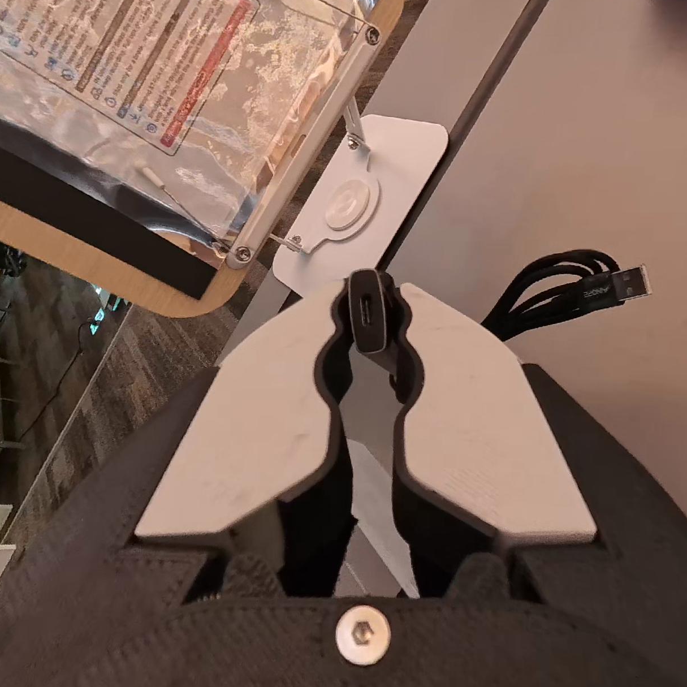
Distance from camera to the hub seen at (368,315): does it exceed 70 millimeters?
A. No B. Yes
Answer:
B. Yes
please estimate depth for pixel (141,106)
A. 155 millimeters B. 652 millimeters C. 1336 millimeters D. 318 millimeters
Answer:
D. 318 millimeters
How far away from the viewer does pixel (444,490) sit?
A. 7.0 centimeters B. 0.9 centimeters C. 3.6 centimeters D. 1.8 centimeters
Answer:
A. 7.0 centimeters
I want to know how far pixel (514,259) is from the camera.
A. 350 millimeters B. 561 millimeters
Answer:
A. 350 millimeters
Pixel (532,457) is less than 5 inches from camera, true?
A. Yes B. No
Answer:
A. Yes
